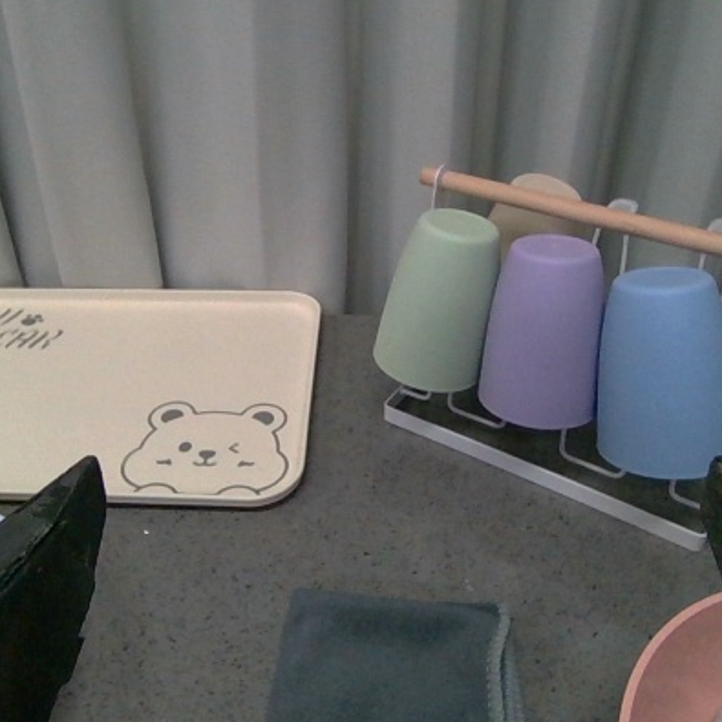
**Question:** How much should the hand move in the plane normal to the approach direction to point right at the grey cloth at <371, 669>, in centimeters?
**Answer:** The gripper should go 1.3cm to the right and 26.7cm down.

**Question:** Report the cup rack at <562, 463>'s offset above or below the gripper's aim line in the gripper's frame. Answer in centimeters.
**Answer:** The up/down move of the end effector in its own frame that lines it up with the cup rack at <562, 463> is 26.5cm down.

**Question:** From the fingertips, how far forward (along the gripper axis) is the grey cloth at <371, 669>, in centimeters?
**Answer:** That'd be 14.8cm.

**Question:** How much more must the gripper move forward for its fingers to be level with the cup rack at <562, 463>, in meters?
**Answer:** About 0.299m, forward only.

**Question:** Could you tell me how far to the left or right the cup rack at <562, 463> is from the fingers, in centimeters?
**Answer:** 14.8cm to the right or so.

